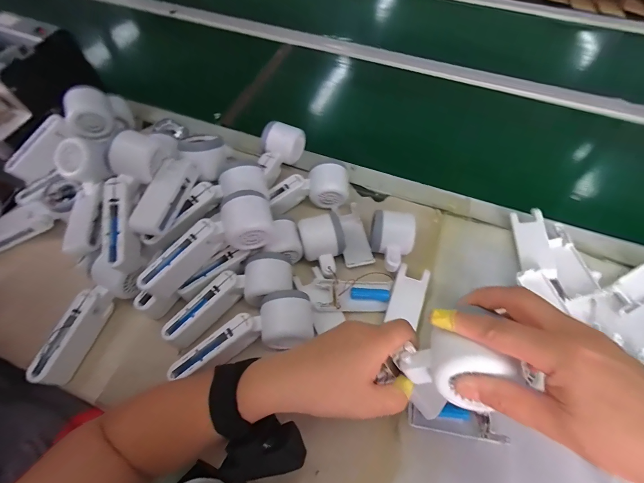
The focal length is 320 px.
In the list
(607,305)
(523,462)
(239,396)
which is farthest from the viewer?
(607,305)

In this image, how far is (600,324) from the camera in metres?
0.388

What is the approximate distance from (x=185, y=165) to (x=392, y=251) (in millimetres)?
274

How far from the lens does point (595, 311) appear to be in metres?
0.398

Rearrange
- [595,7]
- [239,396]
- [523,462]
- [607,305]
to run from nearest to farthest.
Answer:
[239,396], [523,462], [607,305], [595,7]

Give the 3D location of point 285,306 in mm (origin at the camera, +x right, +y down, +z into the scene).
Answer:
(-40, 71, 349)

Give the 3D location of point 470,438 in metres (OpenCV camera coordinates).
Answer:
(0.155, 0.205, 0.332)

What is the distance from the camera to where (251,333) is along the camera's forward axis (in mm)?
356

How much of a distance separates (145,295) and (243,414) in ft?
0.649

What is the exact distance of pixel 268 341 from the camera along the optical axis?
346 millimetres

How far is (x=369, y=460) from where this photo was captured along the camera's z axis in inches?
12.95

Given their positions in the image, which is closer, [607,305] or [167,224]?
[167,224]

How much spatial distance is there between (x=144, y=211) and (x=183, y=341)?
15.2cm

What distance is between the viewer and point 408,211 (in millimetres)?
479

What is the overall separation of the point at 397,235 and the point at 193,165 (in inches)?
10.32

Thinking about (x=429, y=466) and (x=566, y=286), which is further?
(x=566, y=286)

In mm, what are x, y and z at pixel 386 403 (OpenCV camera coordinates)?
(51, 126, 248)

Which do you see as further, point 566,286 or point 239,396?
point 566,286

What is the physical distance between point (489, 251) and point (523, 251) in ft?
0.141

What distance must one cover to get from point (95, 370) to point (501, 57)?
5.895ft

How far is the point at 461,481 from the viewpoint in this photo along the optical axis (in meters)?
0.322

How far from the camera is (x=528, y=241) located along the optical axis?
0.432m

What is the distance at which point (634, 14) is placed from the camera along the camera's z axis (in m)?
0.733
